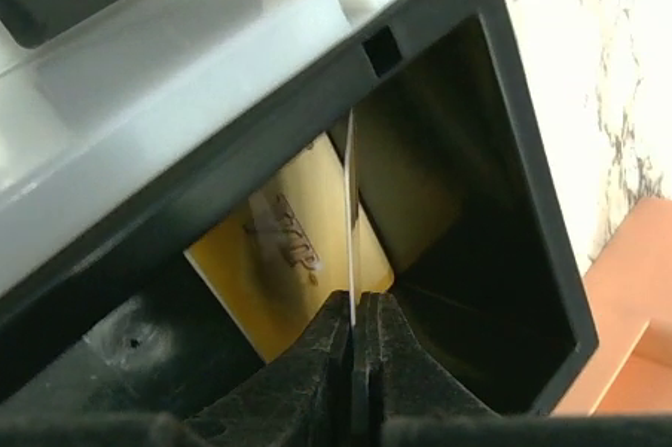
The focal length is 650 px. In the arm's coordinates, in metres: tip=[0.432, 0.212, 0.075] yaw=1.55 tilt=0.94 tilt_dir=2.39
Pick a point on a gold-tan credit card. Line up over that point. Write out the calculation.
Gold-tan credit card: pixel (283, 241)
Going straight down, the gripper lands at: (268, 267)
Offset right in the image ≈ 0.005 m
Offset up in the image ≈ 0.007 m
Image right, in the arm's axes = (cos(yaw), sin(yaw)) = (cos(1.55), sin(1.55)) = (0.021, 1.000)
Image up, in the arm's axes = (-sin(yaw), cos(yaw)) = (-1.000, 0.021)
Move = offset right × image right + offset up × image up = 0.005 × (0.021, 1.000) + 0.007 × (-1.000, 0.021) = (-0.007, 0.005) m
Goal = tip + move = (0.432, 0.212) + (-0.007, 0.005) = (0.425, 0.217) m
Length of the move = √((-0.007)² + 0.005²) = 0.009 m
Lined up before the move (within 0.02 m)? 0.009 < 0.02, so yes
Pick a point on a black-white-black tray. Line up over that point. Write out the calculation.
Black-white-black tray: pixel (519, 146)
Going straight down, the gripper lands at: (268, 267)
Offset right in the image ≈ 0.023 m
Offset up in the image ≈ 0.036 m
Image right, in the arm's axes = (cos(yaw), sin(yaw)) = (cos(1.55), sin(1.55)) = (0.021, 1.000)
Image up, in the arm's axes = (-sin(yaw), cos(yaw)) = (-1.000, 0.021)
Move = offset right × image right + offset up × image up = 0.023 × (0.021, 1.000) + 0.036 × (-1.000, 0.021) = (-0.036, 0.024) m
Goal = tip + move = (0.432, 0.212) + (-0.036, 0.024) = (0.396, 0.236) m
Length of the move = √((-0.036)² + 0.024²) = 0.043 m
Lined up before the move (within 0.02 m)? 0.043 ≥ 0.02, so no
